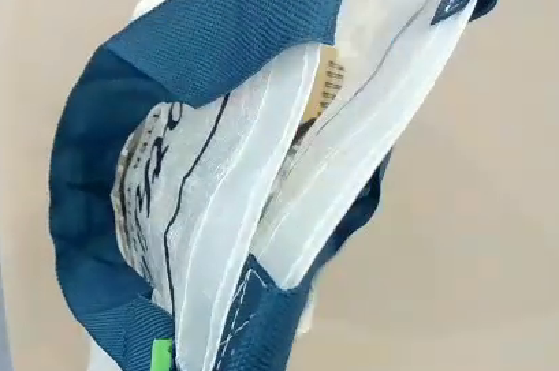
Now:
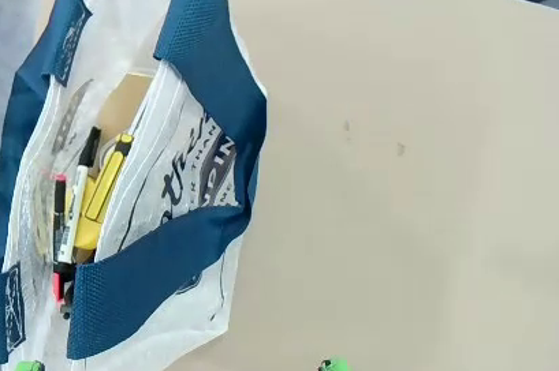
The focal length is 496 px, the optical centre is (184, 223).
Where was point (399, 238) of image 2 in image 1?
[387, 211]
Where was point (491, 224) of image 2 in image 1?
[484, 189]
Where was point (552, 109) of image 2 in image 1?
[541, 63]
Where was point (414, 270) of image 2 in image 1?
[405, 243]
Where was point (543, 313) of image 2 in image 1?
[546, 277]
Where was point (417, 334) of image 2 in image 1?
[413, 309]
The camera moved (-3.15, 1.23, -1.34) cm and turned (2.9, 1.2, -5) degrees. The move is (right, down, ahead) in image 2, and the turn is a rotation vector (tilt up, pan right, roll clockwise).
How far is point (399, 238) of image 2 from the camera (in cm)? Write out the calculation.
Match in image 1: (387, 211)
Lens distortion: too large to triangulate
Depth by eye ≈ 46.0 cm
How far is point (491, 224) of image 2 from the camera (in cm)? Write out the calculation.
Match in image 1: (484, 189)
Lens distortion: too large to triangulate
Depth by eye ≈ 45.7 cm
